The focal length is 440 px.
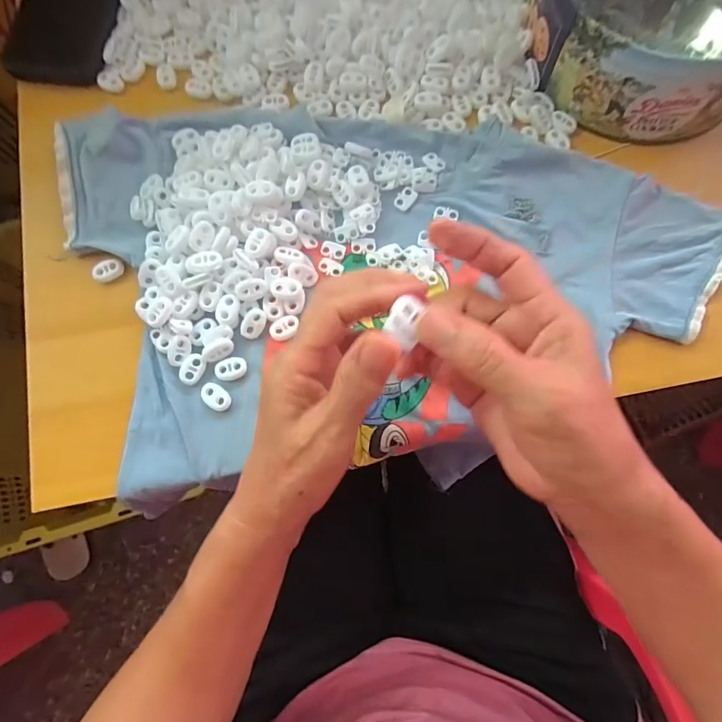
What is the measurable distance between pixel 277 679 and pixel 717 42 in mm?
638

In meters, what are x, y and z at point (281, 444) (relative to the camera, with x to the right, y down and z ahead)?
(-0.039, 0.041, 0.216)

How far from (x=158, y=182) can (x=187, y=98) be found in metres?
0.08

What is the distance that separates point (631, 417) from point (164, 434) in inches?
19.63

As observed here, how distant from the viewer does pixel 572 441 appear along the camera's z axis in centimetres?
18.8

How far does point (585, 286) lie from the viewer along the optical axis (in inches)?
12.81

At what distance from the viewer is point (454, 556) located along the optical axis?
41.0 centimetres

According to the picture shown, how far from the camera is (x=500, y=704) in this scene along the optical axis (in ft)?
1.02

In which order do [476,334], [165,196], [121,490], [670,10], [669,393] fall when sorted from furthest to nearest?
[669,393] > [670,10] > [165,196] > [121,490] > [476,334]

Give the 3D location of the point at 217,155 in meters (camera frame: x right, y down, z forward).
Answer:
(-0.107, -0.153, 0.326)

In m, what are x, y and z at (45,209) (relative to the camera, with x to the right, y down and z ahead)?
(-0.245, -0.118, 0.341)

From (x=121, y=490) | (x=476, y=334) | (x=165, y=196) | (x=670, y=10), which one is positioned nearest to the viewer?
(x=476, y=334)

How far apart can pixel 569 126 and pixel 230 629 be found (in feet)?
1.41

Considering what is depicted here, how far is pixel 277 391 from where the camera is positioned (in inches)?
8.54

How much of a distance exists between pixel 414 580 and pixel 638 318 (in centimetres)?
29.6

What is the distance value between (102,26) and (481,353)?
42.4 centimetres

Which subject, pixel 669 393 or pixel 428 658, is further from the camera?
pixel 669 393

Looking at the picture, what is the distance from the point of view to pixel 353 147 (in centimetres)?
34.5

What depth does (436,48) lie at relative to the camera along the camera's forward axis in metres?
0.35

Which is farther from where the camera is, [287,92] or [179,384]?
[287,92]

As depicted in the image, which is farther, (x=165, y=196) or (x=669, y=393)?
(x=669, y=393)

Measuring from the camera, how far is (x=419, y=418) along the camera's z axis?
30.5 cm

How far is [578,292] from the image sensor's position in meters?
0.32
